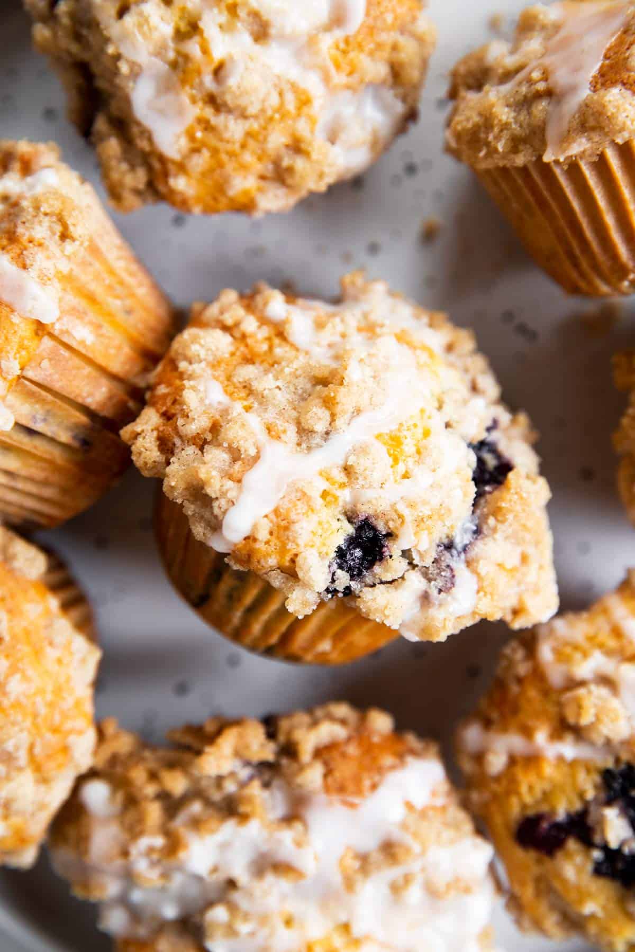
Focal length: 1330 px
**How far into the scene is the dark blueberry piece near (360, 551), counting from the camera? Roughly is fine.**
23 centimeters

